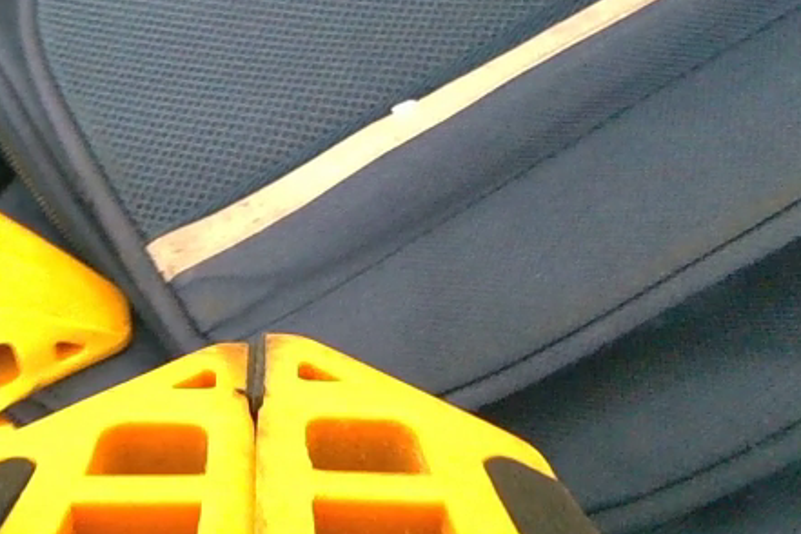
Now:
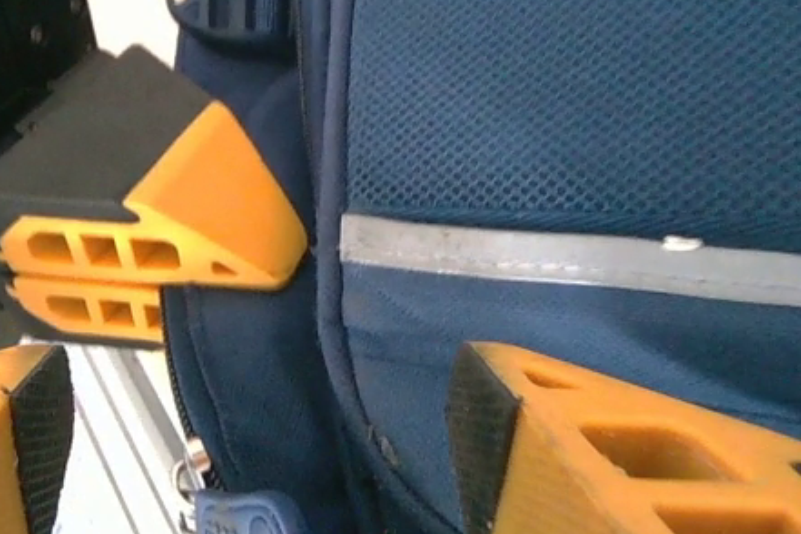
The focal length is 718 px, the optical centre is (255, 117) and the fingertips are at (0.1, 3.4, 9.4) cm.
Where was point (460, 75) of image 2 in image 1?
[183, 92]
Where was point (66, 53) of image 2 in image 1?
out of view
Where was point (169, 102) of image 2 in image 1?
out of view
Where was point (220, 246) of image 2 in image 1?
[58, 317]
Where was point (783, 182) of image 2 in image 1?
[429, 48]
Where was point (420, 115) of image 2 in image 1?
[168, 136]
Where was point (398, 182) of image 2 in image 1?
[180, 194]
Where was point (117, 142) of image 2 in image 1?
out of view
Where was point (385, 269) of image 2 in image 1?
[213, 258]
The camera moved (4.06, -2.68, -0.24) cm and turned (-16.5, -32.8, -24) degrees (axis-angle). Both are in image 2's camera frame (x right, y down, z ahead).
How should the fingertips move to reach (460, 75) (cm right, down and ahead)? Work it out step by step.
Same point in image 1: (183, 92)
Lens distortion: small
Corrected for the turn = (183, 92) rotated by (16.5, 32.8, 24) degrees = (692, -74)
Parallax in x = 692 - 460 = 232 px
Pixels from centre = 692 - 255 = 437 px
Depth = (focal length * move right - pixels from centre * move ahead) / parallax = (718 * 4.06 - 437 * (-0.24)) / 232 = (2915.08 - (-104.88)) / 232 = 3019.96 / 232 = 13.0 cm
Right of the camera = (x - centre x) * depth / focal length = (460 - 255) * 13.0 / 718 = 3.7 cm
Down from the camera = (y - centre y) * depth / focal length = (75 - 117) * 13.0 / 718 = -0.8 cm
Offset = (right, down, depth) - fingertips = (3.7, -0.8, 13.0) - (0.1, 3.4, 9.4) = (3.6, -4.2, 3.6) cm
Would the fingertips close on that exact spot? no
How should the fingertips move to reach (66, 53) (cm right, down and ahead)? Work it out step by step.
Same point in image 1: out of view, so can't triangulate
Depth ≈ 17.9 cm
Right of the camera = (x - centre x) * depth / focal length = (66 - 255) * 17.9 / 718 = -4.7 cm
Down from the camera = (y - centre y) * depth / focal length = (53 - 117) * 17.9 / 718 = -1.6 cm
Offset = (right, down, depth) - fingertips = (-4.7, -1.6, 17.9) - (0.1, 3.4, 9.4) = (-4.8, -5.0, 8.5) cm
Would the fingertips close on that exact spot? no
